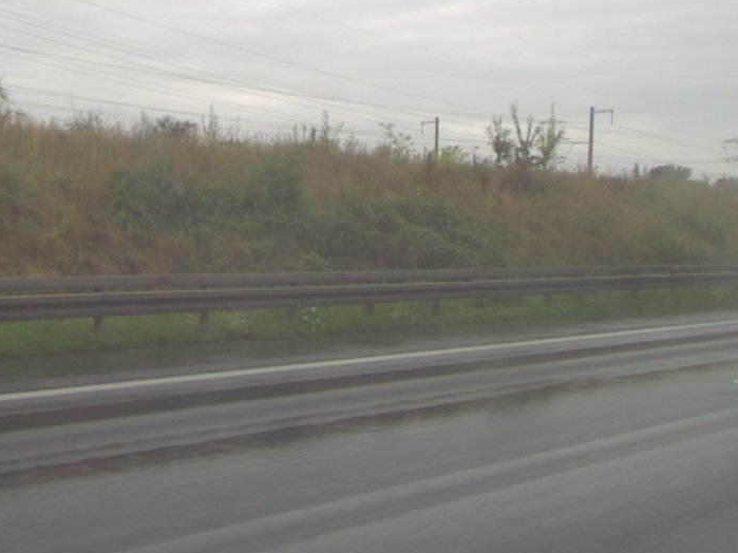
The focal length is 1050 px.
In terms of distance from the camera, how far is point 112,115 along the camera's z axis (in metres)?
23.8

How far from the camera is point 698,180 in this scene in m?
49.5

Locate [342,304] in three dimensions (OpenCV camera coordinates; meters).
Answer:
(-0.47, 0.45, 17.89)

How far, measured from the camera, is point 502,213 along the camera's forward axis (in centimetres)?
3197

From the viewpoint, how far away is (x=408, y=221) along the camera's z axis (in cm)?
2639

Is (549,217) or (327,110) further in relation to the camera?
(549,217)

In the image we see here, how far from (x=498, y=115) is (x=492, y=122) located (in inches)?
15.5

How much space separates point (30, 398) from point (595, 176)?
32.4 metres

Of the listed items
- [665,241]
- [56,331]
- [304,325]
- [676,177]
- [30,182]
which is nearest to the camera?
[56,331]

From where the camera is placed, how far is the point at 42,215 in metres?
19.0

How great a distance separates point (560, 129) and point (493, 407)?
1235 inches

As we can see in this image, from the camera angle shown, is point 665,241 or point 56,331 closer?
point 56,331

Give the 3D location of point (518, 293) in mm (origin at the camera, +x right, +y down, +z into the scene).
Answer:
(3037, 336, 22903)

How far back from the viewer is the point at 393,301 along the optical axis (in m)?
20.2

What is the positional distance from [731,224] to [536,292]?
66.7 ft

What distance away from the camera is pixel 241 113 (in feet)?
96.9

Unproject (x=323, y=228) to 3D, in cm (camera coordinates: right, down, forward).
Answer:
(-104, -105, 2372)

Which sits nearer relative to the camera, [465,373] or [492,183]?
[465,373]

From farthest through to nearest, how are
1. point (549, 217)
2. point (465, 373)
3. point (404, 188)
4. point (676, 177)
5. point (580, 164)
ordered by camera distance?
point (676, 177), point (580, 164), point (549, 217), point (404, 188), point (465, 373)

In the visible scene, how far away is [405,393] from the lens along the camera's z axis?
10010 mm

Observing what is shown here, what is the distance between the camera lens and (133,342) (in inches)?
555

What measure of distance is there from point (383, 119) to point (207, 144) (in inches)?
303

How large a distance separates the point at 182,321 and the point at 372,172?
1581 centimetres
